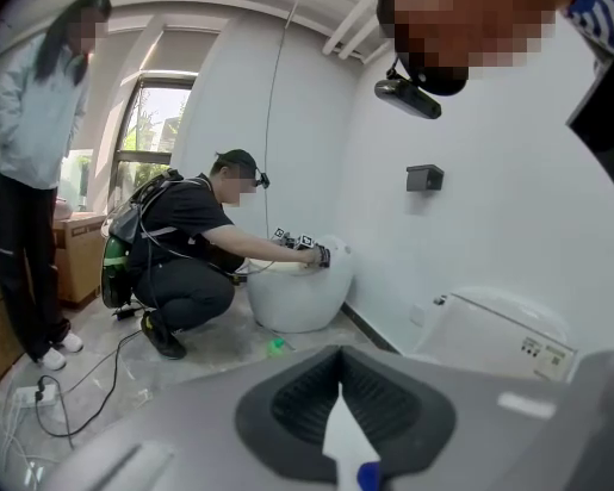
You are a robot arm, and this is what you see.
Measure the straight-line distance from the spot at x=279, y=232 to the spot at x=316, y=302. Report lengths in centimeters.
51.2

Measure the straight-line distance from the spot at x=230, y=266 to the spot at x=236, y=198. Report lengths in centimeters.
42.6

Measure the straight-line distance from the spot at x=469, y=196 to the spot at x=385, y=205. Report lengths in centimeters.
55.8

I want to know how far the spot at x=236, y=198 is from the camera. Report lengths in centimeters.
94.3

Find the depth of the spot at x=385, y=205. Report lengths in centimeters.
113.4

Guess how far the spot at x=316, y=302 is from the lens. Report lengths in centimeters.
103.7

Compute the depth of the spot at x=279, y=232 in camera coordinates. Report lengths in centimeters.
120.7

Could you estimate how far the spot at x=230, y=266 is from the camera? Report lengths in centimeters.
110.7

